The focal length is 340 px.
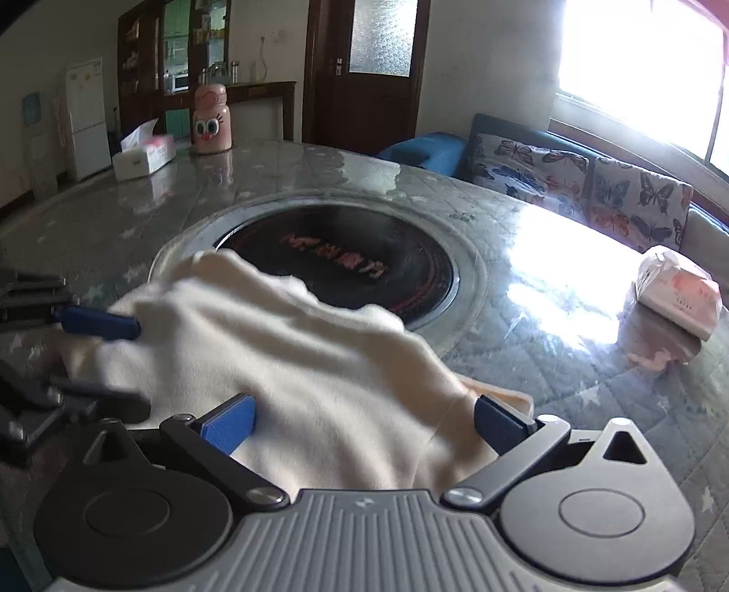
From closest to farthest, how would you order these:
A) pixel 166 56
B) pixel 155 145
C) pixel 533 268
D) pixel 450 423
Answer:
pixel 450 423 < pixel 533 268 < pixel 155 145 < pixel 166 56

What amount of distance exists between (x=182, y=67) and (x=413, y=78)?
3390 mm

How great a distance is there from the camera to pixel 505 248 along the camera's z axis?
34.8cm

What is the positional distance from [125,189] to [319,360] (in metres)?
0.517

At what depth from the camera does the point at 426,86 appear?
1.639 metres

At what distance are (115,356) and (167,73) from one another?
4.644 metres

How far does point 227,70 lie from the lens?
1.923 metres

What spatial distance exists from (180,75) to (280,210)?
182.57 inches

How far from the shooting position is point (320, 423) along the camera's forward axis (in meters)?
0.148

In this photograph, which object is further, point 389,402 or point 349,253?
point 349,253

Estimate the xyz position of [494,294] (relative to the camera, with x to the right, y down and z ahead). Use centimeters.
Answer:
(11.2, -1.8, 27.7)

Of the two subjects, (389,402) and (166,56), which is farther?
(166,56)

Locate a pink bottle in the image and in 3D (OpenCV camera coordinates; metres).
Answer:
(212, 121), at (-0.303, -0.388, 0.545)

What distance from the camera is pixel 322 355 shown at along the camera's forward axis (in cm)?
18.5

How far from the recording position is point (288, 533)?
4.3cm

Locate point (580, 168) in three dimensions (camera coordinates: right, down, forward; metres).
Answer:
(1.077, -0.732, 1.316)

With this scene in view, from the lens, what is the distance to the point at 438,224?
37.7 centimetres

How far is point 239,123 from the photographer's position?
2.115 meters
